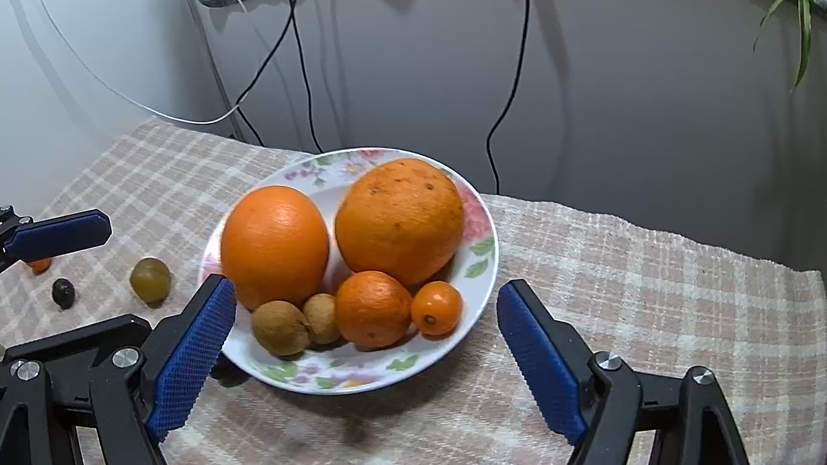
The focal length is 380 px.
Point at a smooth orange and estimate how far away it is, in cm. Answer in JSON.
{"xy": [274, 234], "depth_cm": 18.6}
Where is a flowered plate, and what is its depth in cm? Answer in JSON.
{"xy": [342, 369], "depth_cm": 16.2}
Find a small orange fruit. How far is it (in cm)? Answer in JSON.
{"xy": [437, 306], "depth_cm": 15.8}
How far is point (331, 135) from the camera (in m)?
0.552
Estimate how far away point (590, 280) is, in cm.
19.5
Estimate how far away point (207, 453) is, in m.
0.151
